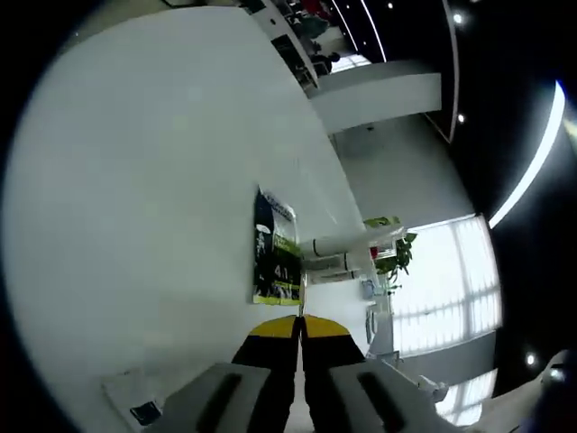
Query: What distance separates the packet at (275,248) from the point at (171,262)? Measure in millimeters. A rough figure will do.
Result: ~152 mm
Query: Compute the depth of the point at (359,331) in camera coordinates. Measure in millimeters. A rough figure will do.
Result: ~727 mm
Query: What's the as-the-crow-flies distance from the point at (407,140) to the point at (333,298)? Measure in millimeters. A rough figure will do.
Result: ~3333 mm
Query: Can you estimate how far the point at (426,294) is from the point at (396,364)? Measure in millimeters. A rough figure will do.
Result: ~1018 mm
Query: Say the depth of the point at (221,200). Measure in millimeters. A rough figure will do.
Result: ~188 mm
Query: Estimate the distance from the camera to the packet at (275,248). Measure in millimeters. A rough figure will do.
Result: ~259 mm
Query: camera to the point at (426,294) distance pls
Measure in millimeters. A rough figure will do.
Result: ~1931 mm
